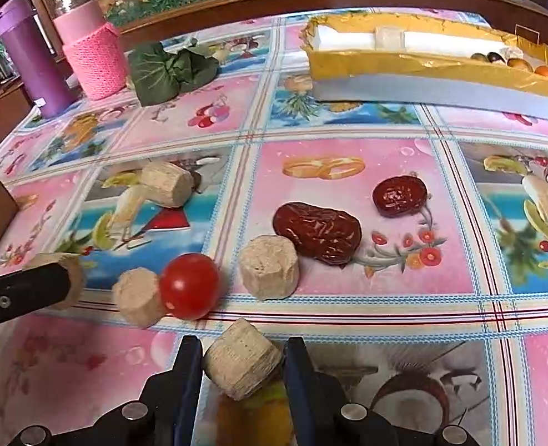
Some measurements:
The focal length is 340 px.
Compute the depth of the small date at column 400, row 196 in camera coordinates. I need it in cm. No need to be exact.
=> 17 cm
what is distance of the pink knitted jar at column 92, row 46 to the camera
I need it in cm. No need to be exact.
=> 37 cm
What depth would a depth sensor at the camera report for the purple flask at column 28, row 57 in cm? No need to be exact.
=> 38 cm
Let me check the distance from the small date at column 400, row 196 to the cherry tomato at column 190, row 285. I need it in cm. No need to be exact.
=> 12 cm
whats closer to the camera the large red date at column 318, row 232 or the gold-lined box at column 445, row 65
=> the large red date
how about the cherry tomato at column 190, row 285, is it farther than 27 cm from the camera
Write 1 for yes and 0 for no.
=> 0
